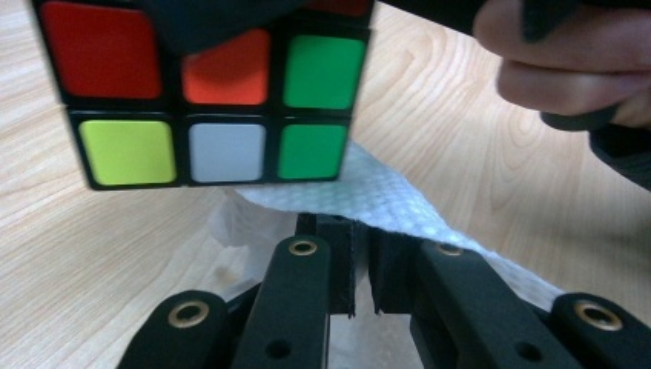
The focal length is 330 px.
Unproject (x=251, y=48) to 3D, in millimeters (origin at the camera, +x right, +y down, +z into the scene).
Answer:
(-16, -29, 71)

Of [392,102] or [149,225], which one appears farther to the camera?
[392,102]

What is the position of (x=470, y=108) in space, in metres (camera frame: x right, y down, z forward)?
(0.122, -0.064, 0.279)

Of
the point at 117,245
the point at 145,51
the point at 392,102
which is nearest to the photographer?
the point at 145,51

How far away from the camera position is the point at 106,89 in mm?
70

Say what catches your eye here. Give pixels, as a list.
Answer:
- white wipe [369, 197]
- cube [208, 99]

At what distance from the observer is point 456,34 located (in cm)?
37.4

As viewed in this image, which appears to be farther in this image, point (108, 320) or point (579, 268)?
point (579, 268)

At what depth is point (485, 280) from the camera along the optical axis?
0.060 m

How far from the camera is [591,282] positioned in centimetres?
18.3

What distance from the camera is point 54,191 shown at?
0.582 ft

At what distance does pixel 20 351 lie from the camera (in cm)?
13.0

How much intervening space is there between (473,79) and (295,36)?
288 mm

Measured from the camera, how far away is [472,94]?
294 millimetres

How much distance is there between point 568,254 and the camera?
0.193m

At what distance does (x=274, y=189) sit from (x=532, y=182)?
8.21 inches

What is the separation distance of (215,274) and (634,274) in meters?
0.231

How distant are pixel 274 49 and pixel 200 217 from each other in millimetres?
129
